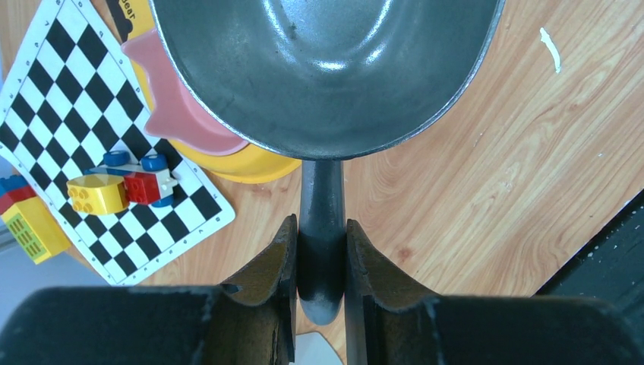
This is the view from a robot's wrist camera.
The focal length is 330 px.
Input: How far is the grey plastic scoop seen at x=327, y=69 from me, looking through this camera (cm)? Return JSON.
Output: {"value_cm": 11.3}
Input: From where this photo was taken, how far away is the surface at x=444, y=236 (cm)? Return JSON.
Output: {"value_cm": 30.8}
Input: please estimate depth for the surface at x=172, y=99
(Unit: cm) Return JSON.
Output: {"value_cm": 32.7}
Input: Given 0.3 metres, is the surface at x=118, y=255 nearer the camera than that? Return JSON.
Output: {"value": false}
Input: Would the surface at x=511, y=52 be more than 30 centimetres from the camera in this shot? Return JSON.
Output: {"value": false}
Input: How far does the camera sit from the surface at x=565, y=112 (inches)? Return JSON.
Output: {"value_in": 9.5}
